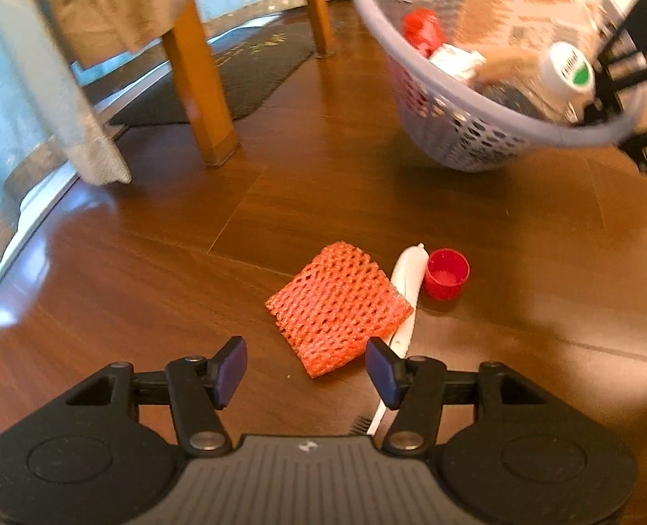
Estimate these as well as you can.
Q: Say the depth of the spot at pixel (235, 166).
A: Estimated at 41.5 cm.
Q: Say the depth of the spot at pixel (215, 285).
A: Estimated at 30.7 cm.
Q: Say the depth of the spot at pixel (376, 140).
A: Estimated at 40.7 cm.
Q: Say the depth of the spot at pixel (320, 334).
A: Estimated at 24.3 cm.
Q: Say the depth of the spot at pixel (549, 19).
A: Estimated at 15.1 cm.
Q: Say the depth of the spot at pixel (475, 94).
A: Estimated at 17.7 cm.
